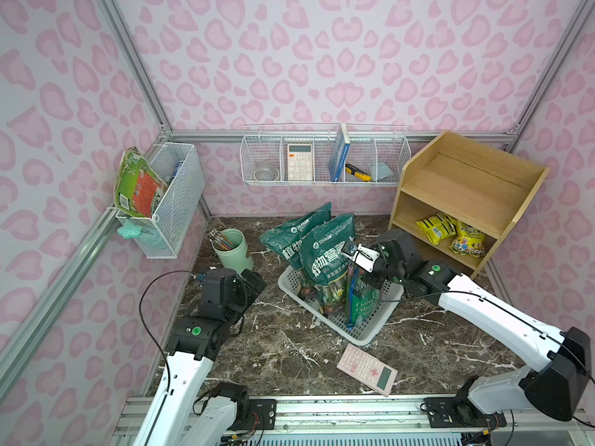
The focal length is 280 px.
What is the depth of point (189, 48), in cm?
78.5
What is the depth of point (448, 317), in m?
0.926
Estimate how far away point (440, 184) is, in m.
0.870
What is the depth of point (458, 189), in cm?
85.2
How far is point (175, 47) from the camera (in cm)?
78.3
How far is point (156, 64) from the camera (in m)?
0.814
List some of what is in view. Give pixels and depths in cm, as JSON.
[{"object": "yellow fertilizer packet", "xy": [437, 228], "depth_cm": 90.6}, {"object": "yellow floral fertilizer packet", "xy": [469, 240], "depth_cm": 85.1}, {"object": "yellow utility knife", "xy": [358, 173], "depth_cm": 98.9}, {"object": "pink calculator", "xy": [370, 370], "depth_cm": 80.9}, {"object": "clear glass bowl", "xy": [261, 174], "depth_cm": 98.4}, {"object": "blue book", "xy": [339, 153], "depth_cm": 88.1}]
